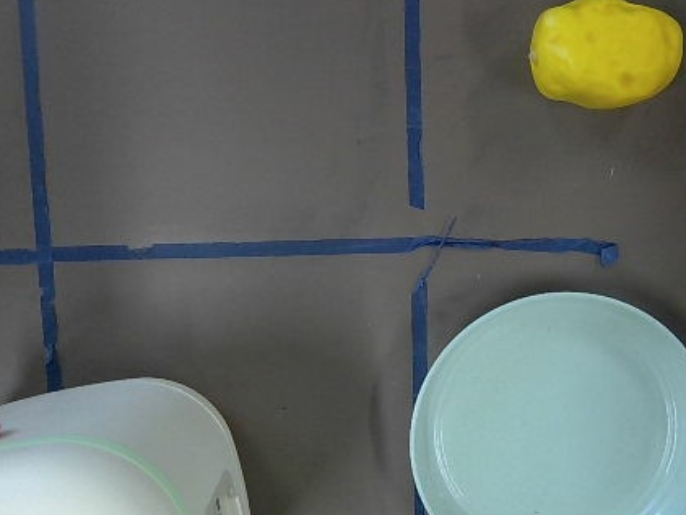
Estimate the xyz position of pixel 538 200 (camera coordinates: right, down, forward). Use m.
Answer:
(0.127, -0.037, 0.485)

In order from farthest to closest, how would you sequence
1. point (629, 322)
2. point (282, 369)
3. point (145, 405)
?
point (282, 369)
point (629, 322)
point (145, 405)

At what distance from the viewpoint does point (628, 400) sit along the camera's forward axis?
48.4 centimetres

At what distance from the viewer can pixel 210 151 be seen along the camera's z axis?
1.628 feet

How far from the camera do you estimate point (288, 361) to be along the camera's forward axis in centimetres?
50.8

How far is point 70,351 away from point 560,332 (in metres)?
0.323

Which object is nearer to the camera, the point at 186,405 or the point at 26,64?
the point at 186,405

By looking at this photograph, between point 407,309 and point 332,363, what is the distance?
0.202ft

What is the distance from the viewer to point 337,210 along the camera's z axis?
49.5 centimetres

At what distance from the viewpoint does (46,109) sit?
50.1cm

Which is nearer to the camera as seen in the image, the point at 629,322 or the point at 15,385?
the point at 629,322

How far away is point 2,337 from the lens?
52.0cm

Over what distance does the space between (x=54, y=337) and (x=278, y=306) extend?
5.89 inches

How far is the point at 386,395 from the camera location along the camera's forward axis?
50.6 cm

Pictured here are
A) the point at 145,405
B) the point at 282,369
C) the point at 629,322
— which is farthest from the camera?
the point at 282,369

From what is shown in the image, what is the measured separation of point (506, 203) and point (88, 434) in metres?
0.282

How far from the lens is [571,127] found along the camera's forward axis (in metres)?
0.478

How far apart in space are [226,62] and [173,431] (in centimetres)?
23.0

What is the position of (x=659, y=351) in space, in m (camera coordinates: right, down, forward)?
(0.204, 0.061, 0.474)

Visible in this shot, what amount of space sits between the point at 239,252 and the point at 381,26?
0.560 ft

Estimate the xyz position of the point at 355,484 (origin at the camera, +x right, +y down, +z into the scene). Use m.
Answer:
(0.008, 0.155, 0.514)

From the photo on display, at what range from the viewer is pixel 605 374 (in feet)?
1.587

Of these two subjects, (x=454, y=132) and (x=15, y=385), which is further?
(x=15, y=385)
